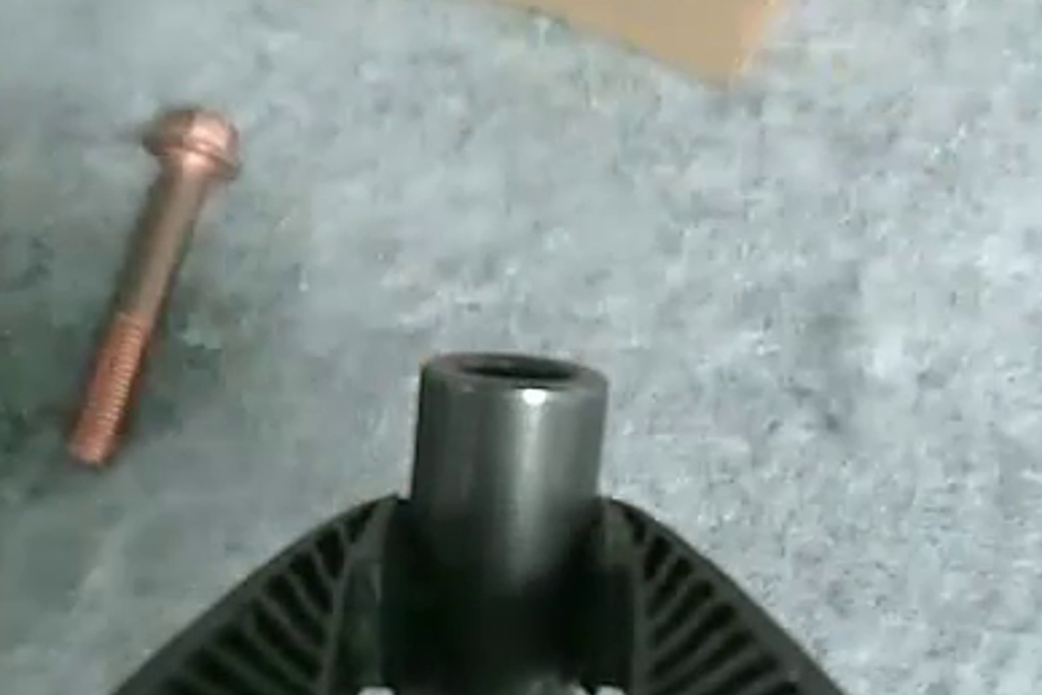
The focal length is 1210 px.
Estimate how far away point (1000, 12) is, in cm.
28.2
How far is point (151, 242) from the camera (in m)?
0.25
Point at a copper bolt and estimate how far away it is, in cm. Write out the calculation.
Position in the image: (194, 143)
Opposite edges: (114, 455), (202, 110)
Size in the image = sqrt((202 - 114)^2 + (455 - 110)^2) = 356 px
Actual size: about 7.3 cm
Distance = focal length * actual size / size in the image = 1210 * 7.3 / 356 = 24.8 cm
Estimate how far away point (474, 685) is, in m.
0.12
